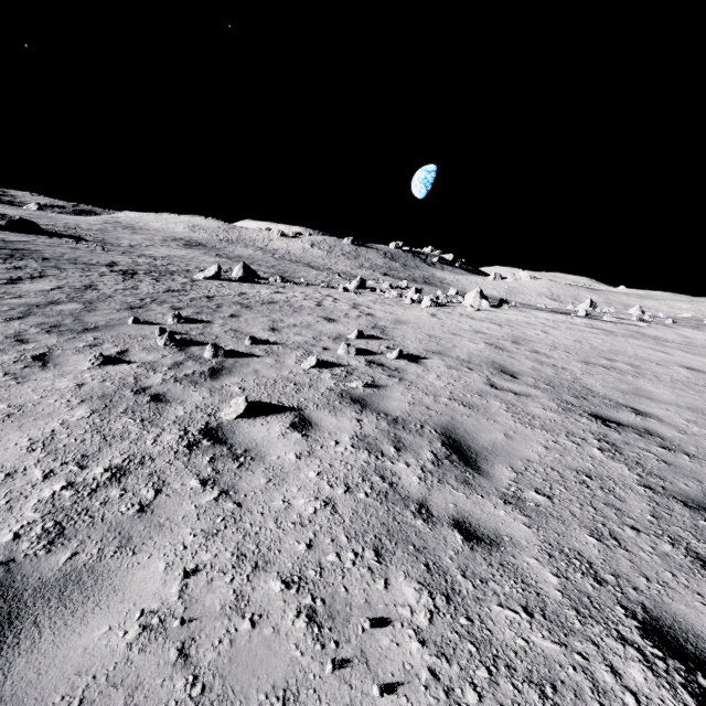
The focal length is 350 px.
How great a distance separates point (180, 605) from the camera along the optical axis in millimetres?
2064

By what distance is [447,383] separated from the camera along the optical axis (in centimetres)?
659

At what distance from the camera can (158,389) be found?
5020 mm

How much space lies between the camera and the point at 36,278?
14.7 metres

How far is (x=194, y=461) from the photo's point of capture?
3447 millimetres

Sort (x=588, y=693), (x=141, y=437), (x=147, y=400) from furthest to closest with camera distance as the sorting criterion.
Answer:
1. (x=147, y=400)
2. (x=141, y=437)
3. (x=588, y=693)

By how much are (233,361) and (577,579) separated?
19.2 feet

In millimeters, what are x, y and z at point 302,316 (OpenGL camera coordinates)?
(-1815, 1336, -12766)

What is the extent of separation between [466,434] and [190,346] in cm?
569

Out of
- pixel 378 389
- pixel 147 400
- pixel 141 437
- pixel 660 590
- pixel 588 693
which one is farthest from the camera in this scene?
pixel 378 389

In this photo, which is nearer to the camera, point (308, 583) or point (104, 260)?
point (308, 583)

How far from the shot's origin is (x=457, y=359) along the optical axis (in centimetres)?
841

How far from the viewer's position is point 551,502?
342 cm

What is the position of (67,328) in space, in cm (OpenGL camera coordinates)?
(-633, 55, -784)

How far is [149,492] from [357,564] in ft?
6.02

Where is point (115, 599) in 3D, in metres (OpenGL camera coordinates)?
(-1.39, -1.44, -2.06)

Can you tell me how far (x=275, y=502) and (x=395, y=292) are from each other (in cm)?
2341

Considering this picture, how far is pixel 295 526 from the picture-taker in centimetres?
275

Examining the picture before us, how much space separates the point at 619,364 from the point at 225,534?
10.3 metres

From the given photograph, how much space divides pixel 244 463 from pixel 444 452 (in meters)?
2.22

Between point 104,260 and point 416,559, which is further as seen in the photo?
point 104,260

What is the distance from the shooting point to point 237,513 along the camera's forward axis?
2.83m

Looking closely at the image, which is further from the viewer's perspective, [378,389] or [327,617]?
[378,389]
